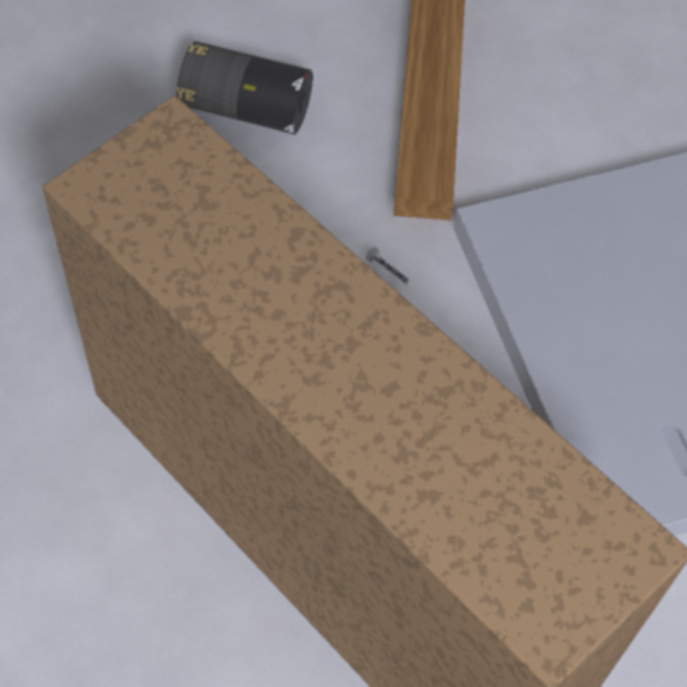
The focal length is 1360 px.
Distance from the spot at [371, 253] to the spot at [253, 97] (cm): 9.8 centimetres
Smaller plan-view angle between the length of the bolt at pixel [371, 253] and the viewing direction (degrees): 51°
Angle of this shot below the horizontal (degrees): 60°
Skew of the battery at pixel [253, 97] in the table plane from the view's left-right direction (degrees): 17°
